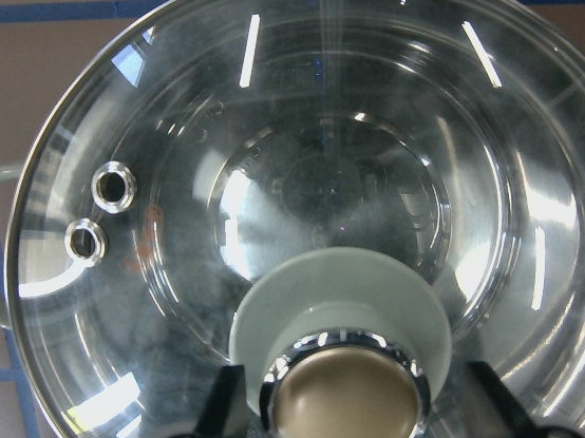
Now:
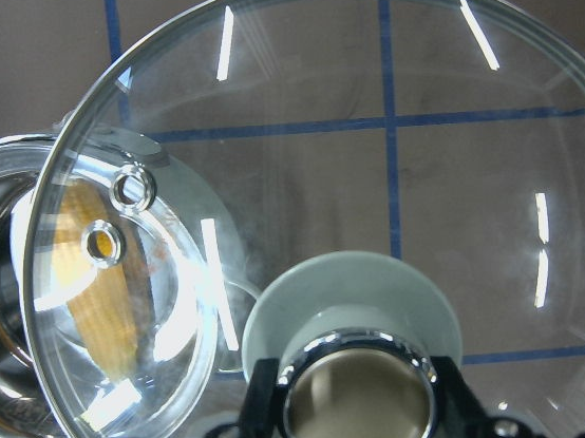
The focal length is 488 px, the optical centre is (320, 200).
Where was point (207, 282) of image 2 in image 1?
out of view
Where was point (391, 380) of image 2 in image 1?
moved
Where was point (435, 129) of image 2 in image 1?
out of view
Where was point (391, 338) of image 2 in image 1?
moved
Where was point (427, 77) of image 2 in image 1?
out of view
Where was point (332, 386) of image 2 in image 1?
moved
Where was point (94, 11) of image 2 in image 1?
out of view
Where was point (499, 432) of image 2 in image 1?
on the gripper
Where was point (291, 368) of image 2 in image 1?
moved
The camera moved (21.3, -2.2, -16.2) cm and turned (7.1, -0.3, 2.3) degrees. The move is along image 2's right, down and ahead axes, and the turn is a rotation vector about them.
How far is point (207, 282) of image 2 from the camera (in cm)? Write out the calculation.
Same point in image 1: out of view, so can't triangulate
Estimated depth ~ 25.9 cm
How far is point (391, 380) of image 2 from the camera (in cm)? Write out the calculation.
Same point in image 1: it moved, so can't triangulate
Estimated depth ~ 12.8 cm
